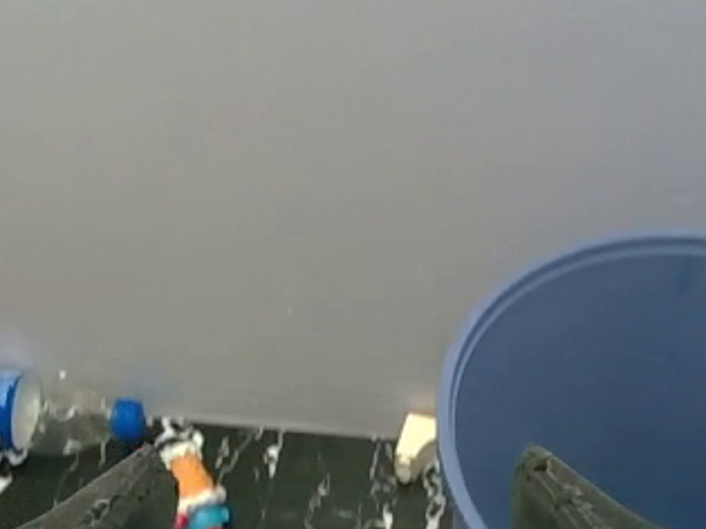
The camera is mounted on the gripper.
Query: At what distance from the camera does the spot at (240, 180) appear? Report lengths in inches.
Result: 22.0 inches
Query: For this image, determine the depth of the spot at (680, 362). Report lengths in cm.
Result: 48.7 centimetres
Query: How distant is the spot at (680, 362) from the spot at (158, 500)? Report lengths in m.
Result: 0.413 metres
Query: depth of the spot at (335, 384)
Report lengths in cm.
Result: 66.9 centimetres
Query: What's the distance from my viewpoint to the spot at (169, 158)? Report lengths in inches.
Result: 21.8 inches
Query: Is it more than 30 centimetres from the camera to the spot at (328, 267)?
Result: yes
